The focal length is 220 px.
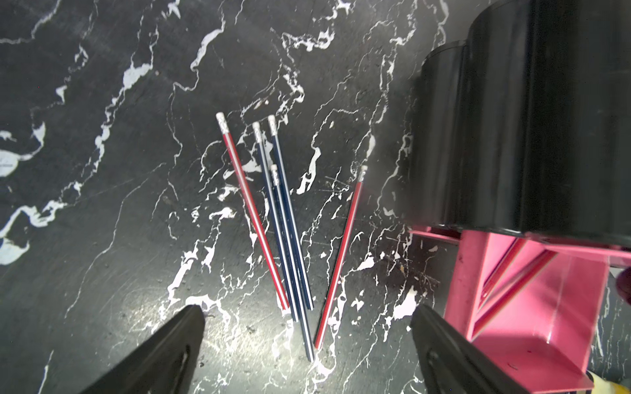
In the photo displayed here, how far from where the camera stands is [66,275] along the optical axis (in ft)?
0.556

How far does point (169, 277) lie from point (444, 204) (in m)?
0.254

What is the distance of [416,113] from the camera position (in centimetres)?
28.5

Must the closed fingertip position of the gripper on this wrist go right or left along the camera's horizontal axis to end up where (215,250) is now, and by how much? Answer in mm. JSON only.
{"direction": "left", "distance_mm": 86}

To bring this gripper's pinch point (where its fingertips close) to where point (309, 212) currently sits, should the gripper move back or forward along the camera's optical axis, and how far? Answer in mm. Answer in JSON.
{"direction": "forward", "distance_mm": 138}

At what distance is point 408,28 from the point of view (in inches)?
11.44

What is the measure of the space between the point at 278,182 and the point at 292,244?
6.1 centimetres

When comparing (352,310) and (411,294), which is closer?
(352,310)

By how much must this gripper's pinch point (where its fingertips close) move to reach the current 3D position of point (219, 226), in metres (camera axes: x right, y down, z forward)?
(-0.083, -0.021, 0.110)

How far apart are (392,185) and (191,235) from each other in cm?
22.3

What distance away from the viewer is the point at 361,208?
0.253 meters

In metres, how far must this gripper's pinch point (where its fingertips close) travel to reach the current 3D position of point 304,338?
0.153

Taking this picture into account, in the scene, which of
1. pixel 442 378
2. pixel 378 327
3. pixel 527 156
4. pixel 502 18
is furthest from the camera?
pixel 378 327

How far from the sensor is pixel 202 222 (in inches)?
7.92

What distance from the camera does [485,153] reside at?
0.582ft

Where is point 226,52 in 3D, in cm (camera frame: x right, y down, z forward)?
(-8.1, -12.9, 21.7)

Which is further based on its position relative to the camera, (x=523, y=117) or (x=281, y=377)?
(x=281, y=377)

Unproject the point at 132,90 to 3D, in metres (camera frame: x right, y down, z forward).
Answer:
(-0.152, -0.083, 0.190)

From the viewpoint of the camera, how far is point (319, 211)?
0.777 feet

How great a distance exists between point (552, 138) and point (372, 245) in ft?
0.547

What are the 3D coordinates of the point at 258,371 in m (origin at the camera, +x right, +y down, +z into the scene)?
(-0.047, 0.158, 0.208)

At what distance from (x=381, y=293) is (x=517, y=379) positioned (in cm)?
13.7

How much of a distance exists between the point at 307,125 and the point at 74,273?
231mm

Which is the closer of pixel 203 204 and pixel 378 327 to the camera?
pixel 203 204

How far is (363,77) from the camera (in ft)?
0.867

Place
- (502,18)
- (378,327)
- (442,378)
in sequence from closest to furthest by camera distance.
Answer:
(442,378), (502,18), (378,327)

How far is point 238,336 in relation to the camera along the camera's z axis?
8.05 inches
